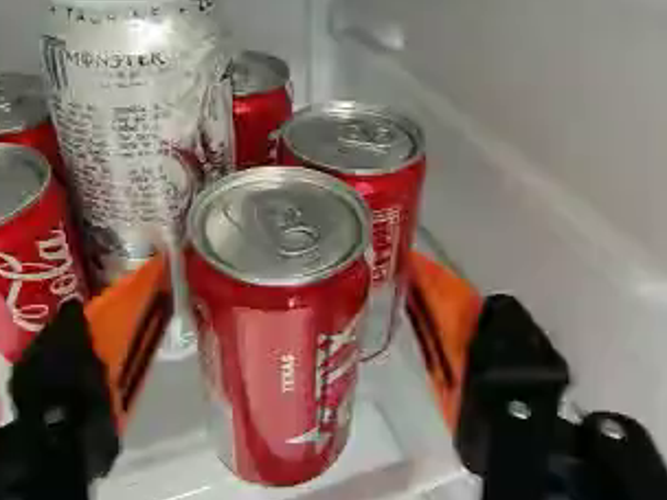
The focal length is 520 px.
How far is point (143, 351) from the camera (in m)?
0.165
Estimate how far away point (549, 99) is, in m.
0.201
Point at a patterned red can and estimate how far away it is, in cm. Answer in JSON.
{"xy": [275, 233], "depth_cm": 15.3}
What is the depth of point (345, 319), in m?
0.150
